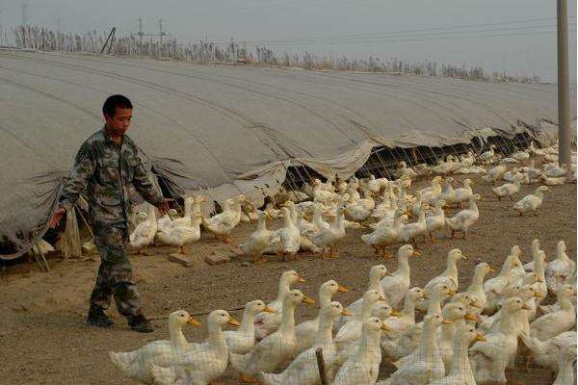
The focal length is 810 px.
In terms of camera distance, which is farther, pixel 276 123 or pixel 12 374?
pixel 276 123

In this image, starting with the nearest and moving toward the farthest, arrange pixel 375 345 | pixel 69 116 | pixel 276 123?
1. pixel 375 345
2. pixel 69 116
3. pixel 276 123

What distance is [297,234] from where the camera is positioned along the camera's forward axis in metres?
10.3

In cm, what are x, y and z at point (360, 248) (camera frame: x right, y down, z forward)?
(97, 76, 1095)

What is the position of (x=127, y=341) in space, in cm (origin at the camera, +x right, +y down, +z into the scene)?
(-138, 127, 695)

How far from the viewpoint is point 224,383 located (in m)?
5.98

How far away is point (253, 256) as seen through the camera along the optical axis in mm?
10406

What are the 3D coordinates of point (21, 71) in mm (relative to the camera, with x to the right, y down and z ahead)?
(-4573, -2068, 13891)

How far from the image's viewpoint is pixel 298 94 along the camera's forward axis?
18.9 meters

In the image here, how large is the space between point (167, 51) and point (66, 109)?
1382 centimetres

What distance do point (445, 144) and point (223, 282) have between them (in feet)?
41.9

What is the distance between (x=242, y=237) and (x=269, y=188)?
1869 mm

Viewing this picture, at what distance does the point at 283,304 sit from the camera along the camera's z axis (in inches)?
242

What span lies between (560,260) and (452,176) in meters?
11.5

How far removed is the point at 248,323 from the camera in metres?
6.21

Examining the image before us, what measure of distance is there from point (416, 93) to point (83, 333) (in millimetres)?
18980

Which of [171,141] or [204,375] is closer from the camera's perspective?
[204,375]

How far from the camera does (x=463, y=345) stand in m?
5.14

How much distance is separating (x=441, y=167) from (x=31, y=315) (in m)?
12.7

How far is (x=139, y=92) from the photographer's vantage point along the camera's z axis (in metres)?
14.4

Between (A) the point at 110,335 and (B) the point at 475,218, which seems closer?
(A) the point at 110,335

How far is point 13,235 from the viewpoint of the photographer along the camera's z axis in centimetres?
882

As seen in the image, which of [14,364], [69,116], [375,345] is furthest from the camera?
[69,116]
